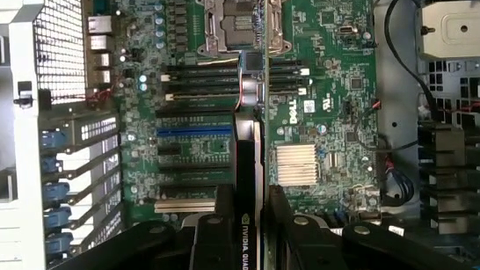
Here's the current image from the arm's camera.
Reading the picture as a north-up map, is the heatsink further north than the white logo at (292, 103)?
no
Using top-left origin pixel coordinates, which of the heatsink or the white logo has the minimum vertical coordinate?
the white logo
